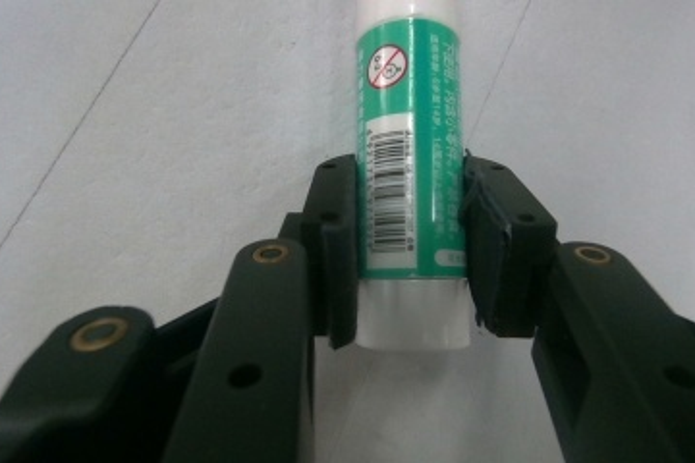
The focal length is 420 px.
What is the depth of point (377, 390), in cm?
10.3
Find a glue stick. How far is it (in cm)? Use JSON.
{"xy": [416, 303], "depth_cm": 8.5}
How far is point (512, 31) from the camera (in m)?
0.122
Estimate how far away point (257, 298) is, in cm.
6.3
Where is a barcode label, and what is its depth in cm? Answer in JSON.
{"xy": [390, 130], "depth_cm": 9.0}
